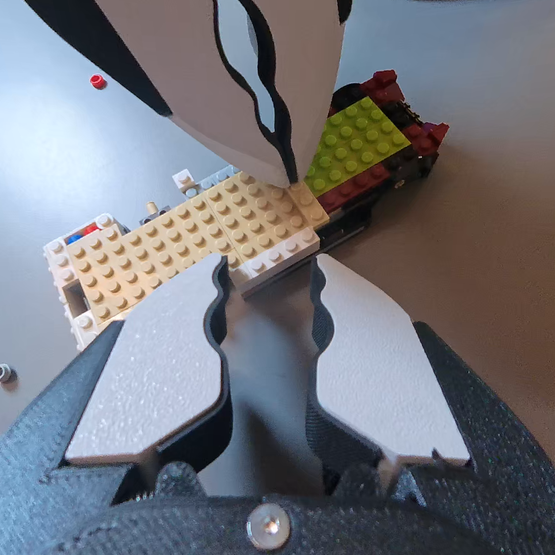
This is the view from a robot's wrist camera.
Depth of point (294,352) from the viewer? 15.3 centimeters
What distance is point (393,115) from the camera at? 16.3 centimeters
How far apart, point to point, are point (233,206) and point (106,80)? 13.7 centimeters
From where this photo was taken, how far away is point (213,351)? 8.3 centimeters
What's the distance from my viewpoint to point (401,1)? 21.7 centimeters
